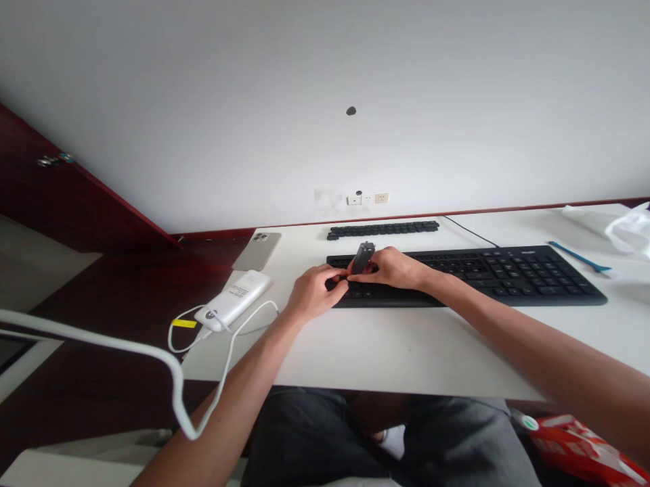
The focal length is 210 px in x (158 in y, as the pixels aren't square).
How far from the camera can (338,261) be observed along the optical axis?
450 mm

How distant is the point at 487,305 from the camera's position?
27.5 cm

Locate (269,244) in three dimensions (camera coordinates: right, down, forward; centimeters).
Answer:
(-14.8, 0.5, 55.3)

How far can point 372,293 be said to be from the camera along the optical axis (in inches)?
14.69

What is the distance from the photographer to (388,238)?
1.627ft

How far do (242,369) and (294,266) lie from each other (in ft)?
0.840

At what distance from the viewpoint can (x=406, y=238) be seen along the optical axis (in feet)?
1.599

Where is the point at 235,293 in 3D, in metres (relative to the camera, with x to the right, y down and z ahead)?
(-0.174, 0.128, 0.406)

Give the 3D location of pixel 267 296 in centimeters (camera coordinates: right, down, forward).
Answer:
(-11.6, 14.1, 42.0)

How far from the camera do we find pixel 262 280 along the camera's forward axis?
1.405 ft

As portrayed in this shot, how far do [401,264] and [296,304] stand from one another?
0.186 metres

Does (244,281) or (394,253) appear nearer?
(394,253)

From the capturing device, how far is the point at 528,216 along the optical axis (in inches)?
19.54

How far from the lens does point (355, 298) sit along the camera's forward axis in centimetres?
37.2

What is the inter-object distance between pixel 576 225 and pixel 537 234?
4.06 inches

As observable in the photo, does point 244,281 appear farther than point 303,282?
Yes

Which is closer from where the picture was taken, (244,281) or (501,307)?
(501,307)

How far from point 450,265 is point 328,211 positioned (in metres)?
1.181

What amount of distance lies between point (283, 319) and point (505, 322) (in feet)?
0.971

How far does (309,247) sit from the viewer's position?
1.724 ft

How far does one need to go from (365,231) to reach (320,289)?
0.256 metres
